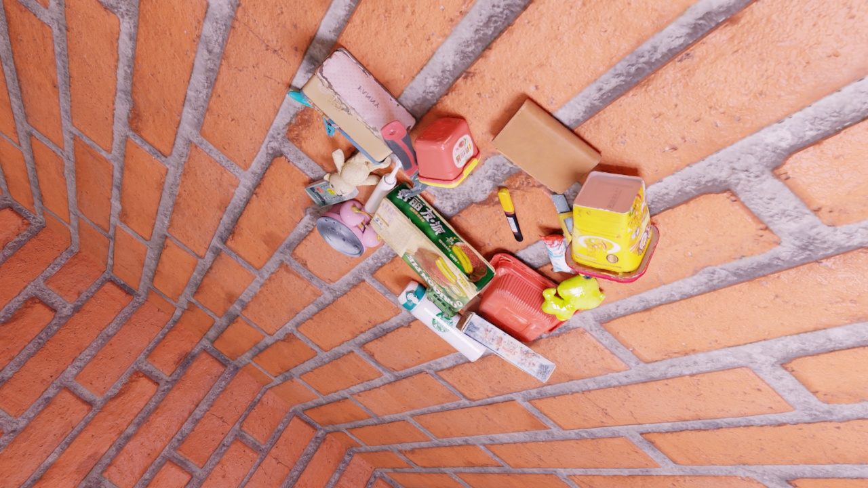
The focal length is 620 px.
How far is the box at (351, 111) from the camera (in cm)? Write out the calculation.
Opposite edges: (312, 75), (390, 153)
Real size across the line of sight ≈ 17.0 cm
Apparent size = sqrt((390 - 312)^2 + (153 - 75)^2) = 110 px
Distance = focal length * real size / apparent size = 620 * 17.0 / 110 = 95.8 cm
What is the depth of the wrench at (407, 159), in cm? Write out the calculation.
Opposite edges: (389, 122), (416, 195)
Real size across the line of sight ≈ 12.1 cm
Apparent size = sqrt((416 - 389)^2 + (195 - 122)^2) = 78 px
Distance = focal length * real size / apparent size = 620 * 12.1 / 78 = 96.2 cm
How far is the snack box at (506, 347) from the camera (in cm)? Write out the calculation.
Opposite edges: (461, 317), (550, 375)
Real size across the line of sight ≈ 20.8 cm
Apparent size = sqrt((550 - 461)^2 + (375 - 317)^2) = 106 px
Distance = focal length * real size / apparent size = 620 * 20.8 / 106 = 121.7 cm
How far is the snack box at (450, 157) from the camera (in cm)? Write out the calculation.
Opposite edges: (446, 117), (446, 187)
Real size across the line of sight ≈ 10.6 cm
Apparent size = 187 - 117 = 70 px
Distance = focal length * real size / apparent size = 620 * 10.6 / 70 = 93.9 cm
